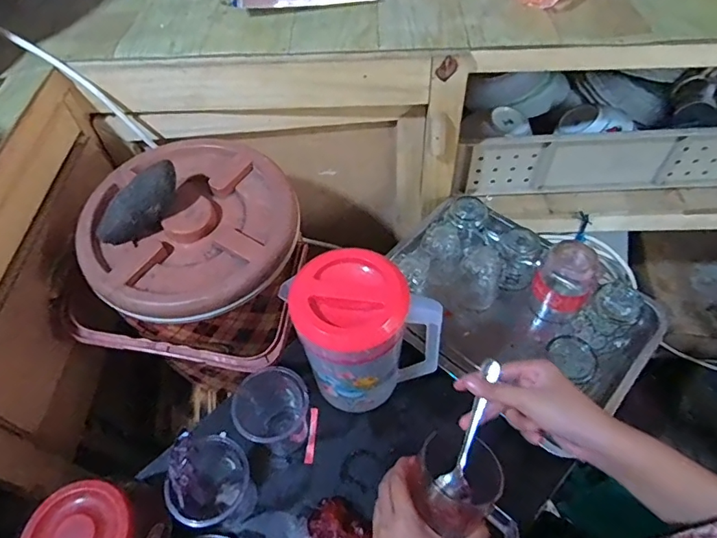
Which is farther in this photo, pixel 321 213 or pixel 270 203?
pixel 321 213

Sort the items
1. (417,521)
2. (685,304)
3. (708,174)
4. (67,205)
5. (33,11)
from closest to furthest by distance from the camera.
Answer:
(417,521), (67,205), (33,11), (708,174), (685,304)

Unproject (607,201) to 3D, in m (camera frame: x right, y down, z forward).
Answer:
(0.459, -0.124, 0.884)

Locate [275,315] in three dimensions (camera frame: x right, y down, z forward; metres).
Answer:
(-0.112, 0.063, 0.647)

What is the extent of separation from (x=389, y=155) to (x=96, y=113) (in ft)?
1.53

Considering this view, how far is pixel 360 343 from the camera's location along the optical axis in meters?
0.50

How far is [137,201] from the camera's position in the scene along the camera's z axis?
559 millimetres

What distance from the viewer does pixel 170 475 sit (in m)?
0.51

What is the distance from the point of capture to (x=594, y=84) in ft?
3.10

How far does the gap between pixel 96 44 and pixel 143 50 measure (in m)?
0.07

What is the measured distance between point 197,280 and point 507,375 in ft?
1.19

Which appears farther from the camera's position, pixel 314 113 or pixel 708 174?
pixel 708 174

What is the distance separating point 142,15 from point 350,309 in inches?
22.73

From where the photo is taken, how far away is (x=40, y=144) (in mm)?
641

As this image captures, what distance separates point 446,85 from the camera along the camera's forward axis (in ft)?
2.23

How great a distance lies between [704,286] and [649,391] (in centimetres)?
32.6

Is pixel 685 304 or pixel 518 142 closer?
pixel 518 142

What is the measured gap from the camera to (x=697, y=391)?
130.2cm

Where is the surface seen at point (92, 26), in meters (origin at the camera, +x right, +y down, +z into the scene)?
(-0.398, -0.362, 0.716)

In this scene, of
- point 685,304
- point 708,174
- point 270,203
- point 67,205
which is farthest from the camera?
point 685,304

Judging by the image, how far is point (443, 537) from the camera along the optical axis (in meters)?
0.44

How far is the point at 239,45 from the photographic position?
676mm

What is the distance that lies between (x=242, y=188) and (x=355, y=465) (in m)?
0.39
